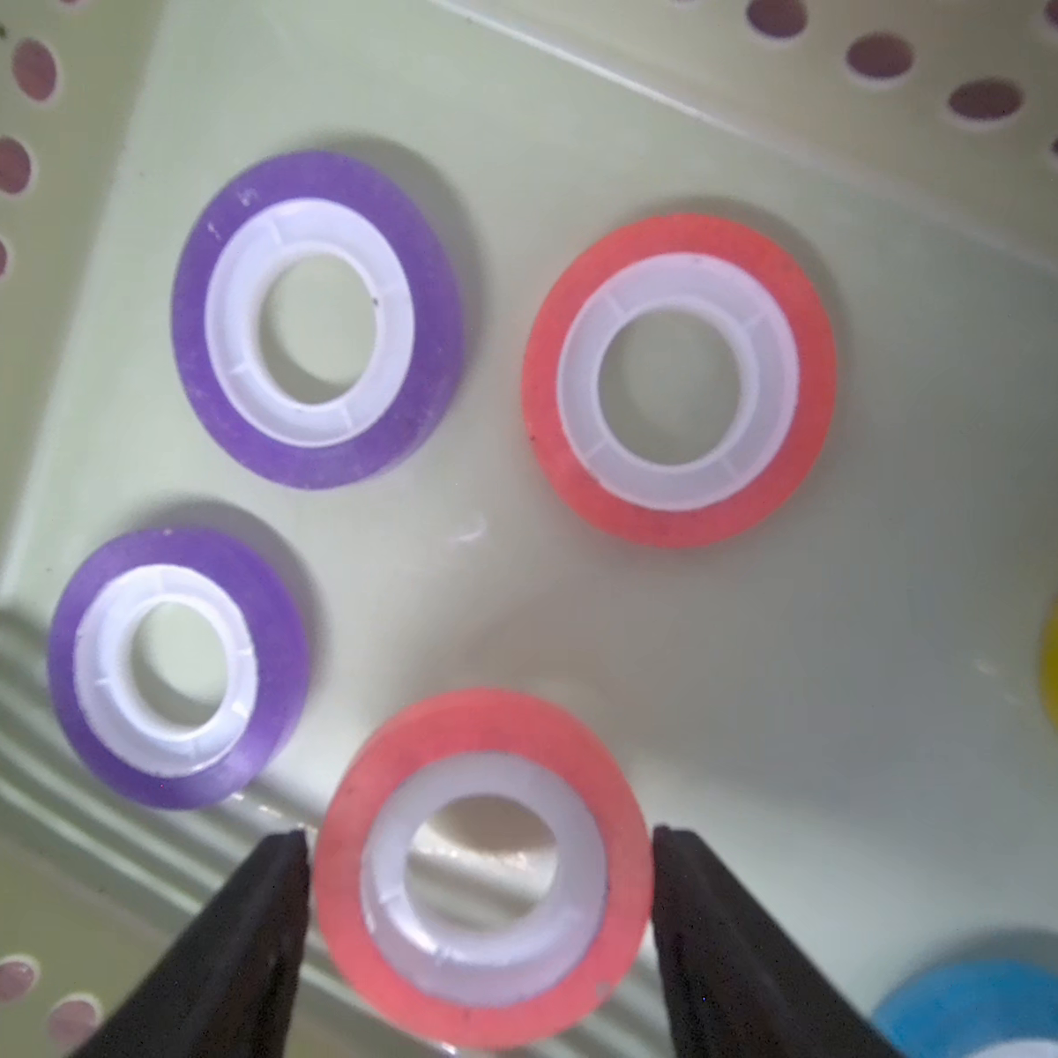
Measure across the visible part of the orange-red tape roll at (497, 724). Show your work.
Real span ≈ 5.1 cm
Edge pixels: (331, 804), (643, 937)
Apparent span = √((643 - 331)² + (937 - 804)²) = 339 px
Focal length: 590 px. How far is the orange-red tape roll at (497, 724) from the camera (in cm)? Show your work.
Depth = focal length · real span / apparent span = 590 · 5.1 / 339 = 8.9 cm
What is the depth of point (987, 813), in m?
0.113
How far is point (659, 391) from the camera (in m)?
0.113
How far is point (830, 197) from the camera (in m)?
0.104
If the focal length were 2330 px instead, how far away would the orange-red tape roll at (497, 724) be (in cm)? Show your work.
Depth = focal length · real span / apparent span = 2330 · 5.1 / 339 = 35.1 cm
